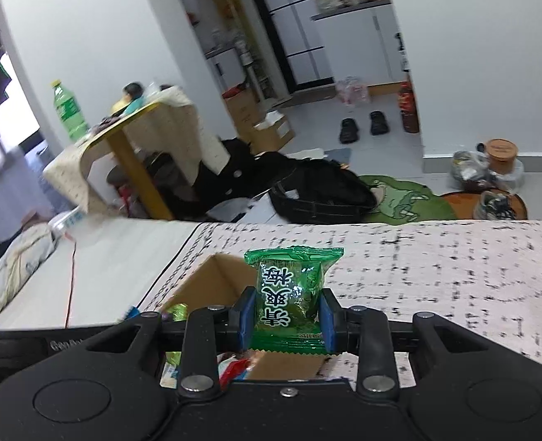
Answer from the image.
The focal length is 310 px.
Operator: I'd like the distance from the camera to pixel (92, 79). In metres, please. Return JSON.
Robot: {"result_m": 1.395}
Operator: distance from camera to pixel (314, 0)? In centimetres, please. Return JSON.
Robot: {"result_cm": 232.9}
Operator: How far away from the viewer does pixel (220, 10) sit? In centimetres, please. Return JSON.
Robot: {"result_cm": 266.7}
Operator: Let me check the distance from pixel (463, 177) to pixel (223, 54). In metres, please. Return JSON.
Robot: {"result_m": 2.377}
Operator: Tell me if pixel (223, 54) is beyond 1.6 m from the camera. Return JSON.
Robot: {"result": true}
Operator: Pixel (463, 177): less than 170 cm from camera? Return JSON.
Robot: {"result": true}
